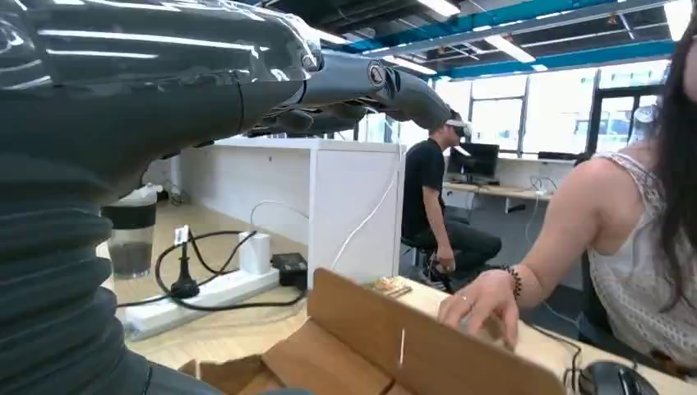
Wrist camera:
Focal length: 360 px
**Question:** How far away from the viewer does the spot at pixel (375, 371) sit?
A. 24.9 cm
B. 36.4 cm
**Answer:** A

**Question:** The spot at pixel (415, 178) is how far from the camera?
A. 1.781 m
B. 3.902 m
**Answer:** A

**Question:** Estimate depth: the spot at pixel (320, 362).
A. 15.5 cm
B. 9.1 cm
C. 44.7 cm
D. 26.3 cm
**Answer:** D

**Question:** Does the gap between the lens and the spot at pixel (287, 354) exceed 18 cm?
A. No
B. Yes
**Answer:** B

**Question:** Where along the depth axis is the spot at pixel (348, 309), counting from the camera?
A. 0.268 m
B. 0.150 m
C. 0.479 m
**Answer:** A

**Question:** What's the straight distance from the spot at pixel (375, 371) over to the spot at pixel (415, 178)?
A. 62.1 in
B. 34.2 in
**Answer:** A

